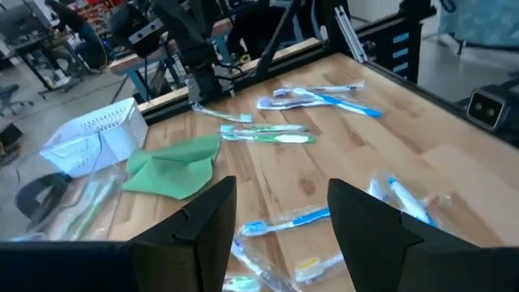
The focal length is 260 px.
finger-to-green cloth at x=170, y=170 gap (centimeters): 39.9
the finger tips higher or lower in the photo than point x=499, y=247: higher
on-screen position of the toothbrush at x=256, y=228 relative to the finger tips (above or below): below
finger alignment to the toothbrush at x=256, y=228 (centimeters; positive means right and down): (-1.6, 15.1)
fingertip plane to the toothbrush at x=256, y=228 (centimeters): 17.8
